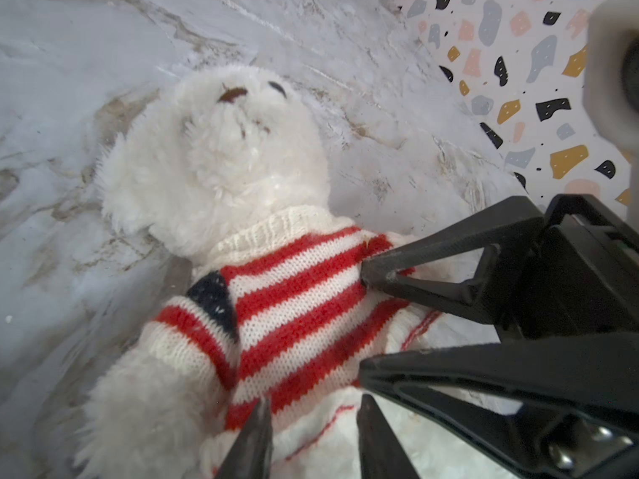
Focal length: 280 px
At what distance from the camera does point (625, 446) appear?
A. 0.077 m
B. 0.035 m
A. 0.077 m
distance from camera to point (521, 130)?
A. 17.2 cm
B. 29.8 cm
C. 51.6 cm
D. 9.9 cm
C. 51.6 cm
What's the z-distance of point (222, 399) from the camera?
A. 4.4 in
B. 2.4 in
A. 4.4 in
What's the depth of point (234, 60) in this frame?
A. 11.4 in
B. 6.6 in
A. 11.4 in
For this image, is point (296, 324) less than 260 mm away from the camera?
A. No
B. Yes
B. Yes
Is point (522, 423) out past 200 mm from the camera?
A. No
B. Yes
A. No
